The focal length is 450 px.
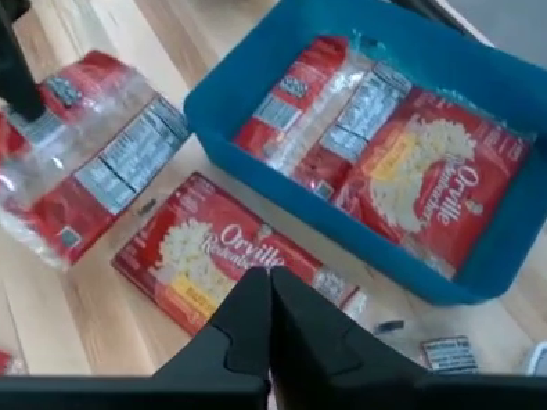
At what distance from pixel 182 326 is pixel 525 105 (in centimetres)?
31.5

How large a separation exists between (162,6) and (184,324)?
0.351 m

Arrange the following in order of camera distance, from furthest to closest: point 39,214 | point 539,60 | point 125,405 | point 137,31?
point 539,60 > point 137,31 > point 39,214 > point 125,405

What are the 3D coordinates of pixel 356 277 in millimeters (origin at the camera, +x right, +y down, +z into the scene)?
(62, 56, 350)

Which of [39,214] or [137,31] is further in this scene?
[137,31]

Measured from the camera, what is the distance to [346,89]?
1.275ft

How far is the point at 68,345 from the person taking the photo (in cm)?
32.3

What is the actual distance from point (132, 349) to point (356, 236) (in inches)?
7.18

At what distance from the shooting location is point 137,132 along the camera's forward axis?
315 millimetres

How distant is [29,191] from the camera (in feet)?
0.910

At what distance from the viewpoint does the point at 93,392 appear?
1.24 inches

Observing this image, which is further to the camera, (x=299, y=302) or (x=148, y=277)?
(x=148, y=277)

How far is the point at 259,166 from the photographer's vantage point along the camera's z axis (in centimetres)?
31.5

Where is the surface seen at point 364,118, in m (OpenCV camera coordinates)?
(0.072, -0.070, 0.373)

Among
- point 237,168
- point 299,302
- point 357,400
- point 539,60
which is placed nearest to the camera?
point 357,400

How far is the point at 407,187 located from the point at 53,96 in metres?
0.258

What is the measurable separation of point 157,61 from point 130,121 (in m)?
0.159

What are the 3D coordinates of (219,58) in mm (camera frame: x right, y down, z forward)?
(-55, -147, 449)

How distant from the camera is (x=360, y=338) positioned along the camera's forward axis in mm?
70

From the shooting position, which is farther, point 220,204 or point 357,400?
point 220,204

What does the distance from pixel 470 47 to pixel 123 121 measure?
27.9cm

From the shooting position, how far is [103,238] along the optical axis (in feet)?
1.188

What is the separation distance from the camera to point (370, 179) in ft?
1.122
